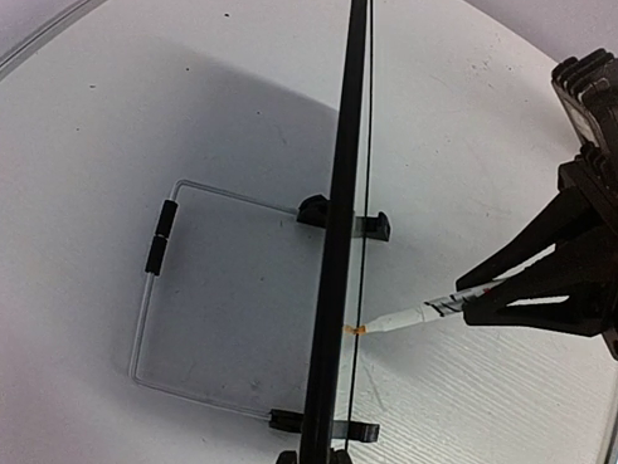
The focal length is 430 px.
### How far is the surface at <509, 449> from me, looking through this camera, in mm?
about 288 millimeters

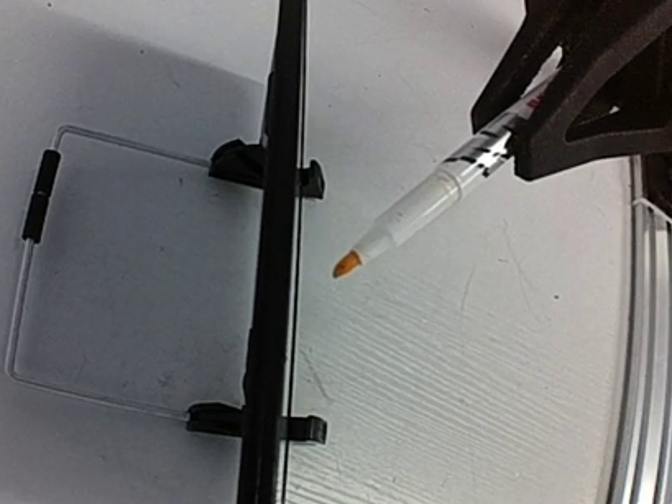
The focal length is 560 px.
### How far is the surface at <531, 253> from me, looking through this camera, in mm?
about 426 millimeters

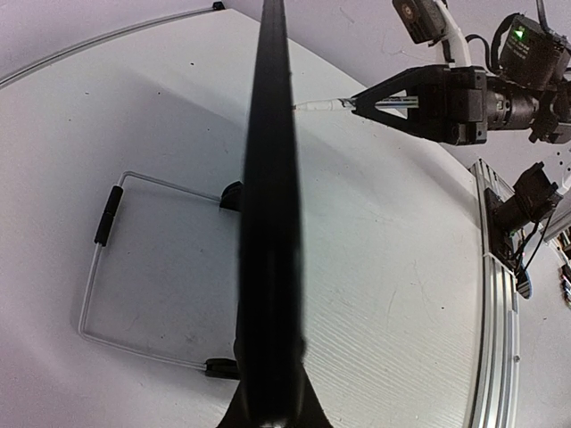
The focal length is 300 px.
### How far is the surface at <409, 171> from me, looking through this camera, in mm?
about 472 millimeters

